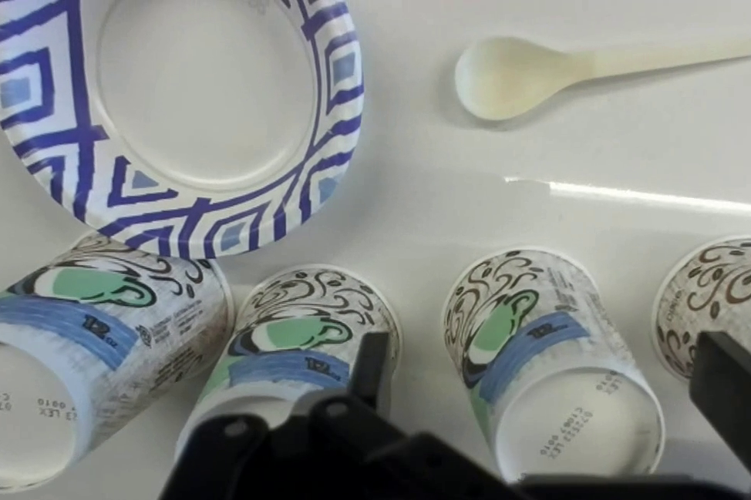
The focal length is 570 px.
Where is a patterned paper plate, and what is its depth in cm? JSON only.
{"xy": [179, 105], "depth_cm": 26.3}
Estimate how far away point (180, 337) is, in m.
0.246
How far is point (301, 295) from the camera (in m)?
0.261
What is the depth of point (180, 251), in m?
0.250
